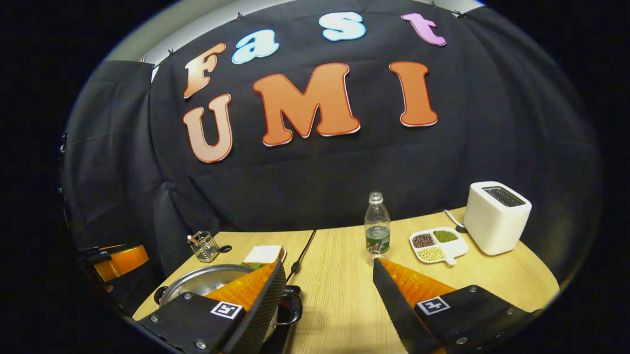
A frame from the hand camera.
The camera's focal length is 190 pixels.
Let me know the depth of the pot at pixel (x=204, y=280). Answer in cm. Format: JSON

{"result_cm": 27.6}

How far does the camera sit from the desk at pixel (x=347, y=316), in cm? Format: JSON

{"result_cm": 25.7}

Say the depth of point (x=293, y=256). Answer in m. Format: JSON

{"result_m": 0.499}

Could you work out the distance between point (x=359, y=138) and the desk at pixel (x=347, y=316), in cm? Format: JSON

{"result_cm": 59.6}

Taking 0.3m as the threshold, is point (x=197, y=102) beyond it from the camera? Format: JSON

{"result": true}

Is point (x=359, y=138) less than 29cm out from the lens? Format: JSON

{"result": false}

